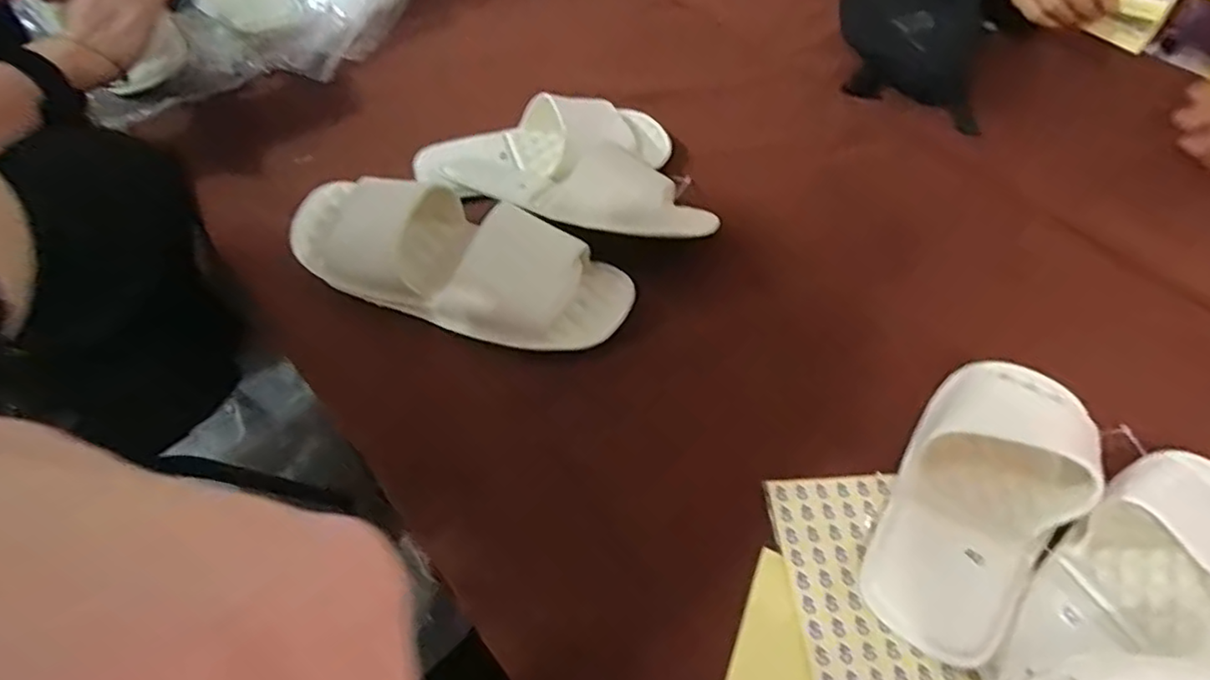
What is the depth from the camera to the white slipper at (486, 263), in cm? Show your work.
Opposite edges: (296, 212), (629, 313)
Physical span across the view ~ 26.5 cm
Span in the image = sqrt((629 - 296)**2 + (313 - 212)**2) = 348 px
Focal length ~ 640 px
Distance from the camera = focal length * physical span / span in the image = 640 * 26.5 / 348 = 48.7 cm
